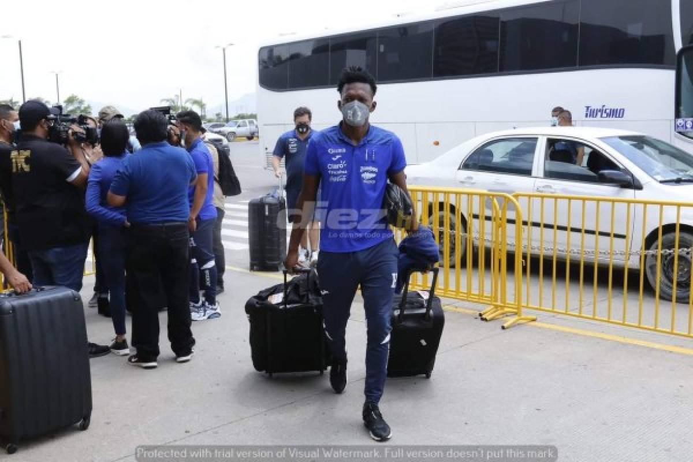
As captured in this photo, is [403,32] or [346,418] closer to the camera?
[346,418]

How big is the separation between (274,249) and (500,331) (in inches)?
136

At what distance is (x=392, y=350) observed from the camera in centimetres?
495

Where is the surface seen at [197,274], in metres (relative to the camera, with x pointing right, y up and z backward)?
(-1.34, -0.39, -6.86)

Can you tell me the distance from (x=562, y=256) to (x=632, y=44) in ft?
20.1

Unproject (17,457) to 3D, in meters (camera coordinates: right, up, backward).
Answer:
(-1.72, -1.18, -3.98)

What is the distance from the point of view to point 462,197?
9.00m

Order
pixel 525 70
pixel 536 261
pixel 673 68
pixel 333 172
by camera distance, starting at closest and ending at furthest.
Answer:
pixel 333 172 < pixel 536 261 < pixel 673 68 < pixel 525 70

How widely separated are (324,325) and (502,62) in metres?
11.0

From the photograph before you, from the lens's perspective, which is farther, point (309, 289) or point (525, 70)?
point (525, 70)

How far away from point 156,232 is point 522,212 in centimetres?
429

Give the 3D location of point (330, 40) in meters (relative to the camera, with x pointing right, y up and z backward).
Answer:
(-0.38, 4.56, -18.31)

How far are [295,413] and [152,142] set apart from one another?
210 cm

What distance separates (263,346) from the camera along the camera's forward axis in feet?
16.4

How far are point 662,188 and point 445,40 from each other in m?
8.93

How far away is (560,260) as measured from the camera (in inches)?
356

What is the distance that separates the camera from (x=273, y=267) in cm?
892

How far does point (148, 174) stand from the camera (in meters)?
5.14

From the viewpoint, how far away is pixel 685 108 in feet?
37.9

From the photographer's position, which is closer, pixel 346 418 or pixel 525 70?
pixel 346 418

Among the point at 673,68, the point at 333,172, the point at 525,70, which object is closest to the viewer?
the point at 333,172

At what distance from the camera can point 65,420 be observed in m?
4.16

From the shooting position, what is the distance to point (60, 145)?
5445mm
